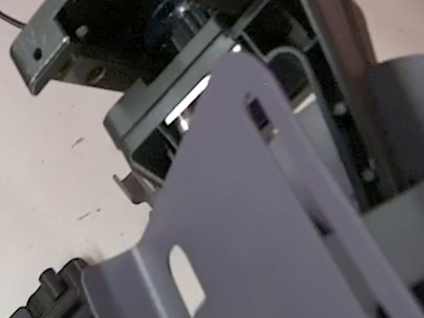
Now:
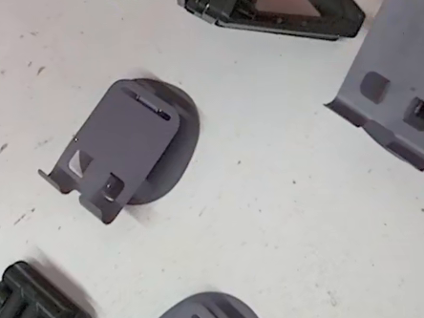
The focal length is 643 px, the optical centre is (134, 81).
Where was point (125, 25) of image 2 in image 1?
hidden
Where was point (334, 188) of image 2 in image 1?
hidden
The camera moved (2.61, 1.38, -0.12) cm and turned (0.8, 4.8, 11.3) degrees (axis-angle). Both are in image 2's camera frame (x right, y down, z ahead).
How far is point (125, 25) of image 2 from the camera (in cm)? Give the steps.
Same point in image 1: hidden, so can't triangulate
Depth ~ 49.2 cm
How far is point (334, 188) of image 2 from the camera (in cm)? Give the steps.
Same point in image 1: hidden, so can't triangulate
Depth ~ 37.9 cm
